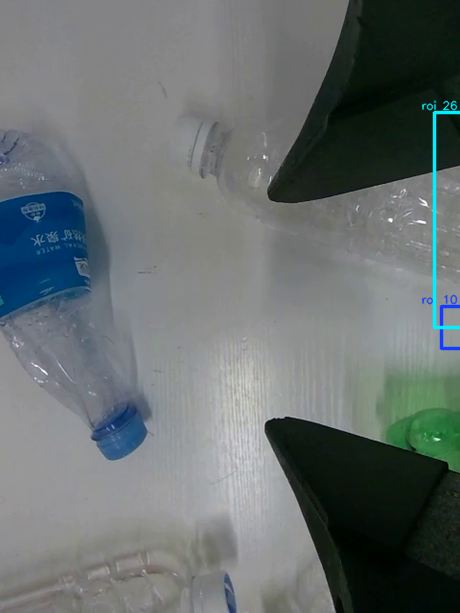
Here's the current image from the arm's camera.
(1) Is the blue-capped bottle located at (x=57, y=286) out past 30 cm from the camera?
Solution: Nope
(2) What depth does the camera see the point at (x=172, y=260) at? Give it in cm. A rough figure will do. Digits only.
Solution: 26
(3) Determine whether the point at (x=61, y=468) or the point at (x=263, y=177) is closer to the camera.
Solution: point at (x=263, y=177)
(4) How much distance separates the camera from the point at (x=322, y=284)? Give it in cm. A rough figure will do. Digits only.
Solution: 26
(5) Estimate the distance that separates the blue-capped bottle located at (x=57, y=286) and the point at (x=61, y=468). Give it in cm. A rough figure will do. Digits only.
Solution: 15
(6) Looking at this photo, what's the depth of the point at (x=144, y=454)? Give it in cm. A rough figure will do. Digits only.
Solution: 27
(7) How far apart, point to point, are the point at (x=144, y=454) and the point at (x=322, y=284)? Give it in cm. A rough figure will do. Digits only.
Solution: 18
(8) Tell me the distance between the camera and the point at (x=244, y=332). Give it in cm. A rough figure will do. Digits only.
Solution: 26
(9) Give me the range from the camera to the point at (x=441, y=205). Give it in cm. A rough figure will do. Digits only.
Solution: 25
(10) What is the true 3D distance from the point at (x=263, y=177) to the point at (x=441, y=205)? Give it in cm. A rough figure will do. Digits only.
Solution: 12
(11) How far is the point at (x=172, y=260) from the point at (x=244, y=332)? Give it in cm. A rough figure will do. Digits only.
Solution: 7
